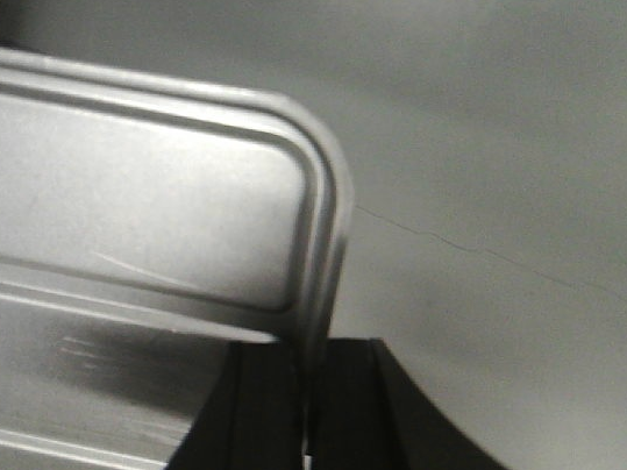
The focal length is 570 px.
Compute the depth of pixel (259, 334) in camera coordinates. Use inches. about 4.8 inches
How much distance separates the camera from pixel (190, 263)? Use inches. about 4.8 inches
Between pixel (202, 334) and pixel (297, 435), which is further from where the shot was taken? pixel (202, 334)
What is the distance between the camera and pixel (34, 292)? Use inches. about 5.0 inches
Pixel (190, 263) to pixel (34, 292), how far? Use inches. about 1.4 inches
